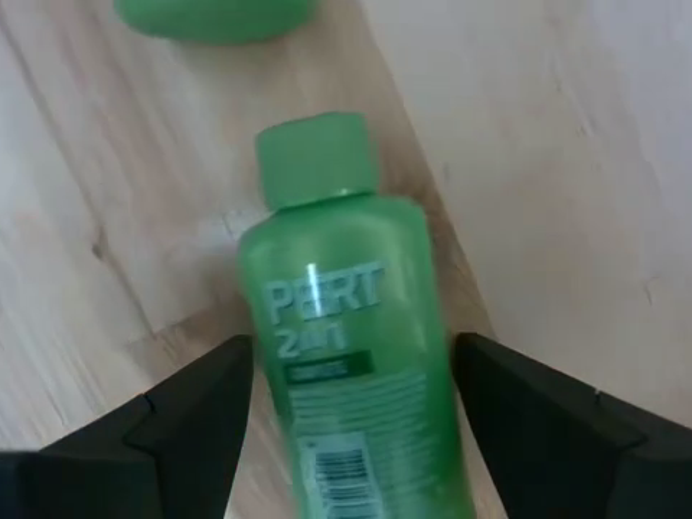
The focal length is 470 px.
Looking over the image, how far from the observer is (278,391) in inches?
3.32

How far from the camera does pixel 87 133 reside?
0.323 ft

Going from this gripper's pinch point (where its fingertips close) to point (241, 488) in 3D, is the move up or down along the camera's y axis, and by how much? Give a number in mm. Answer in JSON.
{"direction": "down", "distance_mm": 35}

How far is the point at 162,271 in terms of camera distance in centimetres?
10.3

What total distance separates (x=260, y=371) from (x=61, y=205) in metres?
0.06

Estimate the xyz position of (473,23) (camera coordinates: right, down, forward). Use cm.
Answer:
(2.6, -4.7, 9.6)

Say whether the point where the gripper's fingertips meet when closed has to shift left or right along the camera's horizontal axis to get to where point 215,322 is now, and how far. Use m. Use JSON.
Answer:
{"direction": "left", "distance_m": 0.033}

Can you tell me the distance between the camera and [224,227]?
0.10m

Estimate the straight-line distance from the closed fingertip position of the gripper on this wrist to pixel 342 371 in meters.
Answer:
0.03

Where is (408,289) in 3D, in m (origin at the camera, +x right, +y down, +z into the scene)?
(0.011, 0.005, 0.081)

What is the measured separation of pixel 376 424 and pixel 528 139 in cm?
6.5

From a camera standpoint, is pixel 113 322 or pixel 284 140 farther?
pixel 113 322

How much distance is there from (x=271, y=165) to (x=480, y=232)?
4.7 centimetres

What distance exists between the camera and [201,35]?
8.8 centimetres

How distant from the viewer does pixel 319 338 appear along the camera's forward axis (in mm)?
80

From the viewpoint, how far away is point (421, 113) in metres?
0.10

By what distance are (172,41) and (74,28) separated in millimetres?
21

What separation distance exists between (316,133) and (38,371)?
0.286 ft

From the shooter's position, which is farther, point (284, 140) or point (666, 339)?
point (666, 339)

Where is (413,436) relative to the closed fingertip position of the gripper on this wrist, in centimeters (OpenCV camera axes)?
(0.8, 1.1, -2.6)

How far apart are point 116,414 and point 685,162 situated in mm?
116

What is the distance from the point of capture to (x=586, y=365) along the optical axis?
10.6 cm

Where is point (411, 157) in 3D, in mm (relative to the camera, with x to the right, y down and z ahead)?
(14, -21, 99)

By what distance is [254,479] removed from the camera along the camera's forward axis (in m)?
0.11
